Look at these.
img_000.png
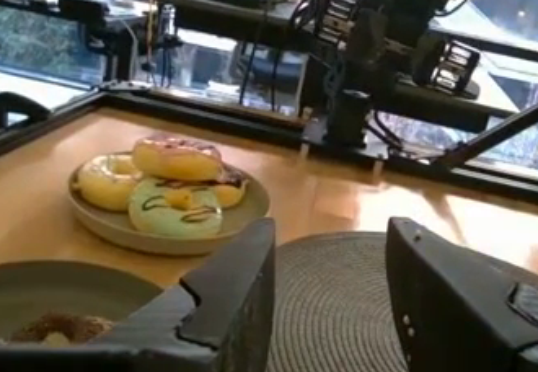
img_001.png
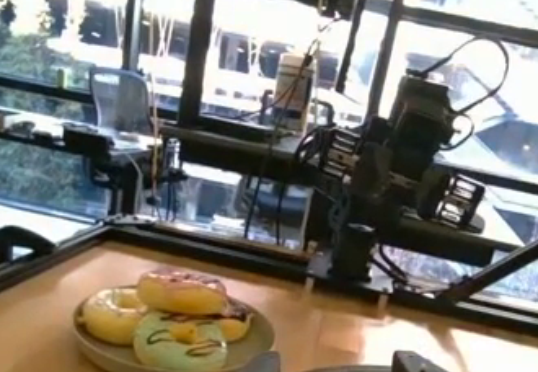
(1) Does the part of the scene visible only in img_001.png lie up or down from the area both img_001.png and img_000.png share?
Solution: up
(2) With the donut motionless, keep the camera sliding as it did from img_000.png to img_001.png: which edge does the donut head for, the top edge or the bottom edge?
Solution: the bottom edge
